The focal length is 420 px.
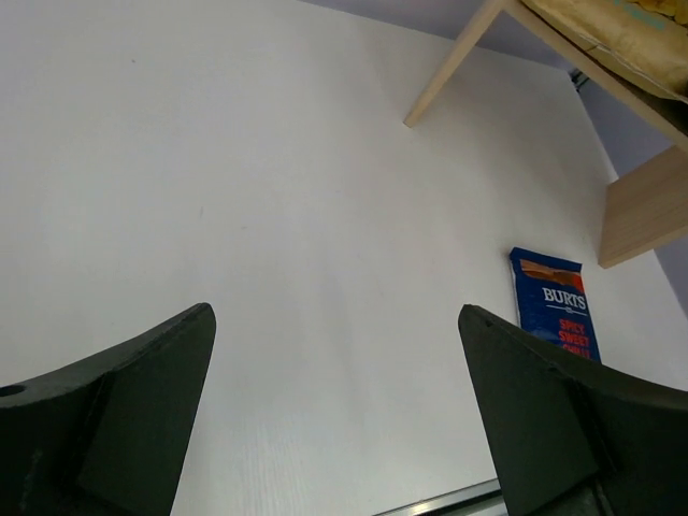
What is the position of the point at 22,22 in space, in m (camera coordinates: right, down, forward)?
(-0.350, -0.260, 0.450)

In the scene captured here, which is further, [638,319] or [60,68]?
[638,319]

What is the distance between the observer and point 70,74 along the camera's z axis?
44.6cm

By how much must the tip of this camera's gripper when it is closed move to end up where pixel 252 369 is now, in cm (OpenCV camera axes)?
(-8.6, 8.2, 24.4)

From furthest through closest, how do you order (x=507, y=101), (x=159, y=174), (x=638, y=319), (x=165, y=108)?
1. (x=507, y=101)
2. (x=638, y=319)
3. (x=165, y=108)
4. (x=159, y=174)

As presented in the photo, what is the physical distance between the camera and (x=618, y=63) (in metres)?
0.435

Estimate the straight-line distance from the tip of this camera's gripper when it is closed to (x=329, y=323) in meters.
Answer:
0.299

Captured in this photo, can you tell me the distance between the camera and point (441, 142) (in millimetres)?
636

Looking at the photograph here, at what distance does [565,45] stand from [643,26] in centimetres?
6.9

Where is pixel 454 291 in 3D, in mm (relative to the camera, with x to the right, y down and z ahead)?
(136, 38, 527)

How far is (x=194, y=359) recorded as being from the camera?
0.128 m

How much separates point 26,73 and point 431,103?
0.528m

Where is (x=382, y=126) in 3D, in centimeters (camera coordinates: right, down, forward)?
(5.2, -19.4, 60.0)

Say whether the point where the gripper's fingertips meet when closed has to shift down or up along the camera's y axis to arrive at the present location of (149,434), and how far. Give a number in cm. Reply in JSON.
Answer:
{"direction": "down", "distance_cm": 2.2}

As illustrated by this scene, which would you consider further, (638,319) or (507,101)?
(507,101)

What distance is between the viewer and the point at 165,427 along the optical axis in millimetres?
107

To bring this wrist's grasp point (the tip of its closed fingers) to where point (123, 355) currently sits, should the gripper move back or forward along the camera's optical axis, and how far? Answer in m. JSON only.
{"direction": "back", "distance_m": 0.053}

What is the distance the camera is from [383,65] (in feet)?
2.165

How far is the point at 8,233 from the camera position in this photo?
0.361 m

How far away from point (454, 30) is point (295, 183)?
1.657 ft

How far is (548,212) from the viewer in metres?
0.668

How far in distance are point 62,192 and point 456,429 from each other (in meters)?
0.462

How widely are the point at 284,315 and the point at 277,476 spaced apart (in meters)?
0.148

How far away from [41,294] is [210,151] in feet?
0.728

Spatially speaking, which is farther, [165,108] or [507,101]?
[507,101]

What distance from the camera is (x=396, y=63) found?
674 millimetres

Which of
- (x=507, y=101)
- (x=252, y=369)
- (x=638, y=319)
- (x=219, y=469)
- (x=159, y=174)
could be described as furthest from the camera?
(x=507, y=101)
